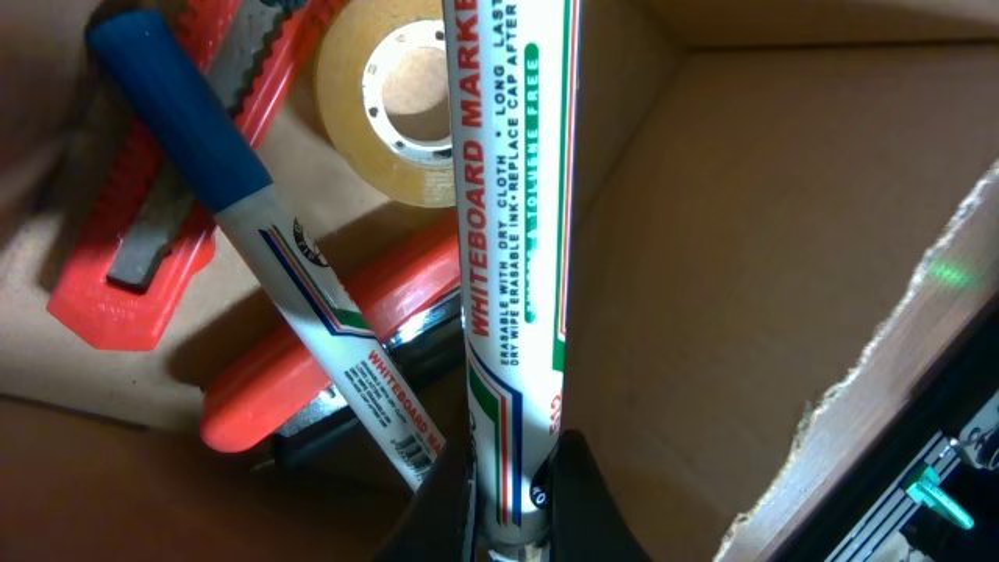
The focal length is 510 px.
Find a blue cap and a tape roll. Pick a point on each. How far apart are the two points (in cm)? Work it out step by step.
Blue cap: at (147, 63), depth ≈ 9.7 cm
Tape roll: at (383, 28), depth ≈ 11.4 cm
Gap in the image plane ≈ 4.4 cm
Depth gap = 11.4 - 9.7 = 1.7 cm
Distance = √(gap in the image plane² + depth gap²) = √(4.4² + 1.7²) = 4.7 cm
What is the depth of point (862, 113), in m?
0.108
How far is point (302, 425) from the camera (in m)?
0.141
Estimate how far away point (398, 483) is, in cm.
18.2
